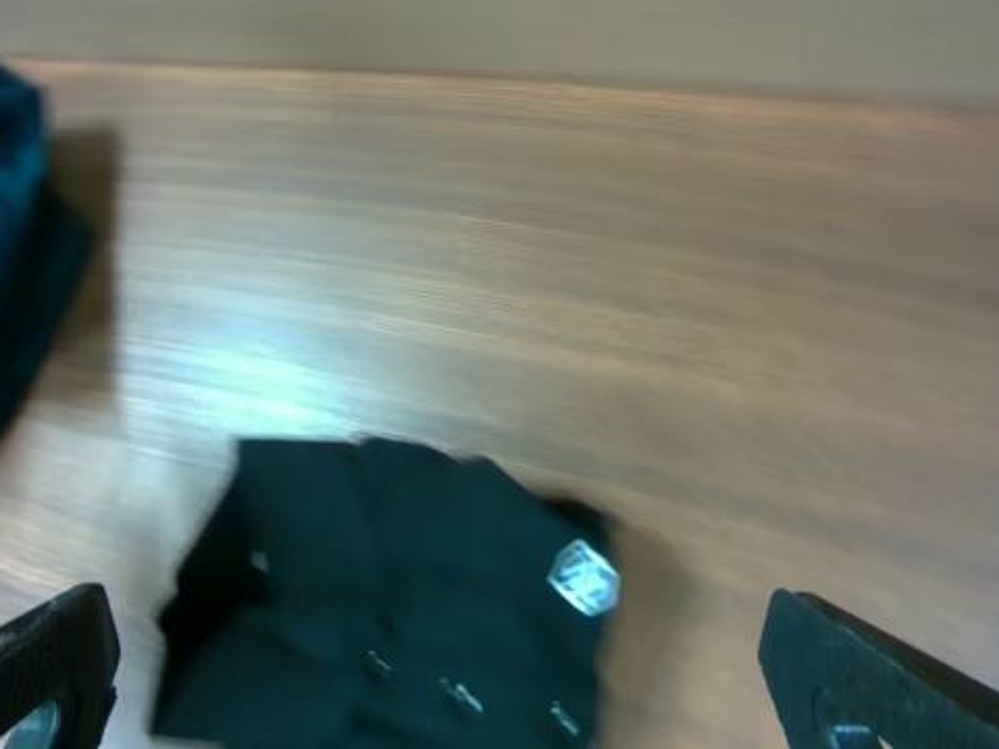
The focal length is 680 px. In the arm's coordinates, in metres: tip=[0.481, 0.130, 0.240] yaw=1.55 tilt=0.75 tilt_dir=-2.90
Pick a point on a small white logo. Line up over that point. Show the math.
Small white logo: at (581, 575)
Going straight down, the gripper lands at: (562, 592)
Error right in the picture ≈ 0.009 m
Error up in the picture ≈ 0.006 m
Picture right, in the arm's axes = (cos(yaw), sin(yaw)) = (cos(1.55), sin(1.55)) = (0.021, 1.000)
Picture up, in the arm's axes = (-sin(yaw), cos(yaw)) = (-1.000, 0.021)
Move = error right × picture right + error up × picture up = 0.009 × (0.021, 1.000) + 0.006 × (-1.000, 0.021) = (-0.006, 0.009) m
New position = tip + move = (0.481, 0.130) + (-0.006, 0.009) = (0.475, 0.139) m
Distance to move = √((-0.006)² + 0.009²) = 0.011 m
Already lined up (within 0.02 m)? 0.011 < 0.02, so yes
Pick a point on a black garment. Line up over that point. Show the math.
Black garment: at (369, 625)
Going straight down, the gripper lands at: (562, 592)
Error right in the picture ≈ -0.081 m
Error up in the picture ≈ -0.015 m
Picture right, in the arm's axes = (cos(yaw), sin(yaw)) = (cos(1.55), sin(1.55)) = (0.021, 1.000)
Picture up, in the arm's axes = (-sin(yaw), cos(yaw)) = (-1.000, 0.021)
Move = error right × picture right + error up × picture up = -0.081 × (0.021, 1.000) + (-0.015) × (-1.000, 0.021) = (0.013, -0.081) m
New position = tip + move = (0.481, 0.130) + (0.013, -0.081) = (0.494, 0.049) m
Distance to move = √(0.013² + (-0.081)²) = 0.082 m
Already lined up (within 0.02 m)? 0.082 ≥ 0.02, so no
